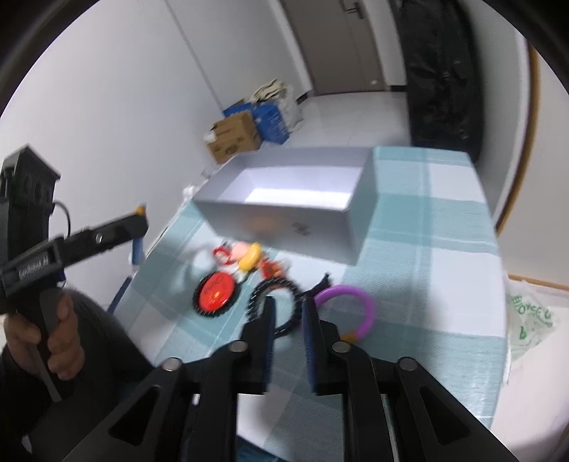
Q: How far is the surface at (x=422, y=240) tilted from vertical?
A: 90°
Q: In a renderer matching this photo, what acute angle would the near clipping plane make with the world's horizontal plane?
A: 48°
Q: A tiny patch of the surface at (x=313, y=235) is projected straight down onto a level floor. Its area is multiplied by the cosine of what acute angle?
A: 90°
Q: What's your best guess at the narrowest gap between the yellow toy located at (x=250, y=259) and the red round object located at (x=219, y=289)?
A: 1.2 cm
